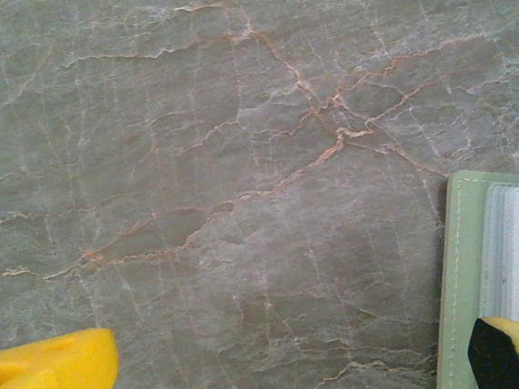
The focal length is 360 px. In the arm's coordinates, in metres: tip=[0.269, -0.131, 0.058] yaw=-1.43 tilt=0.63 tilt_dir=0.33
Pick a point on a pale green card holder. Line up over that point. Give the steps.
Pale green card holder: pixel (468, 184)
Going straight down, the gripper lands at: (311, 312)
Offset right in the image ≈ 0.061 m
Offset up in the image ≈ 0.048 m
Image right, in the arm's axes = (cos(yaw), sin(yaw)) = (cos(-1.43), sin(-1.43)) = (0.140, -0.990)
Image up, in the arm's axes = (-sin(yaw), cos(yaw)) = (0.990, 0.140)
Move = offset right × image right + offset up × image up = 0.061 × (0.140, -0.990) + 0.048 × (0.990, 0.140) = (0.056, -0.054) m
Goal = tip + move = (0.269, -0.131) + (0.056, -0.054) = (0.325, -0.185) m
Length of the move = √(0.056² + (-0.054)²) = 0.078 m
Lined up to begin with (within 0.02 m)? 0.078 ≥ 0.02, so no
